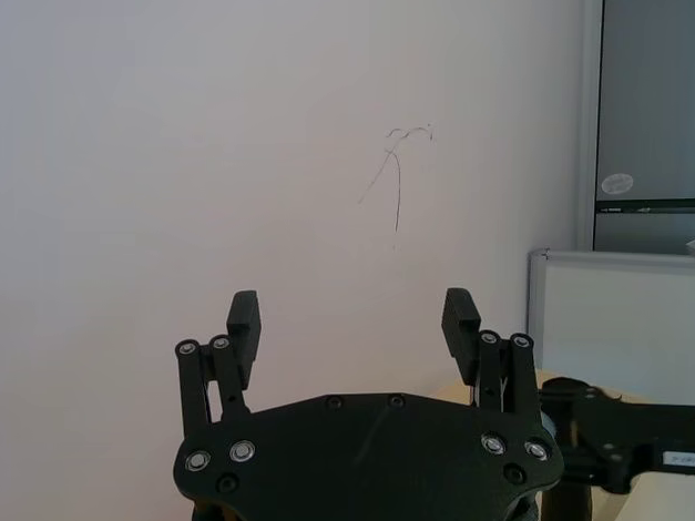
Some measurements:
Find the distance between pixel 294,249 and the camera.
47.4 cm
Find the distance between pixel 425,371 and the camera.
68.5 cm
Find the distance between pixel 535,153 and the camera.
88.2 cm
